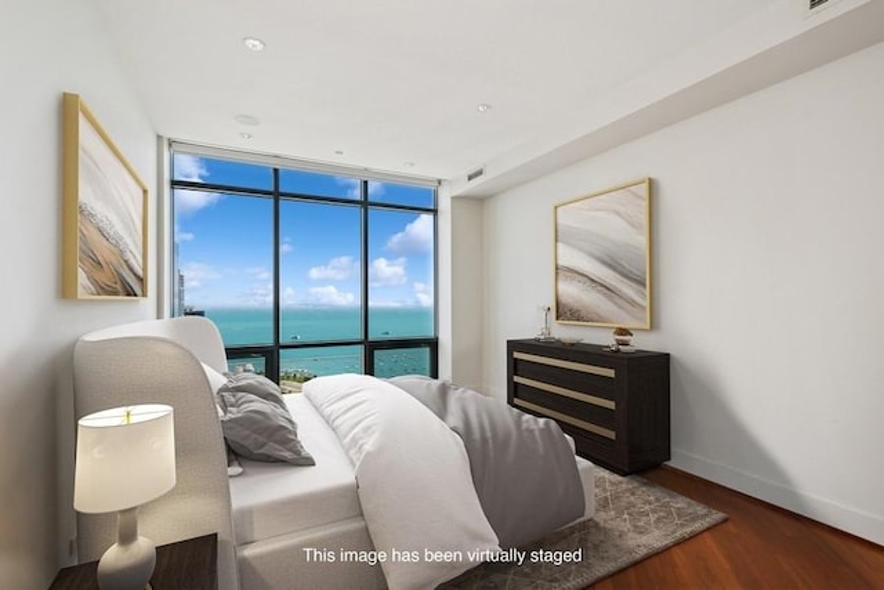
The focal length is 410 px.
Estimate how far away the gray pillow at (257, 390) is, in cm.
197.4
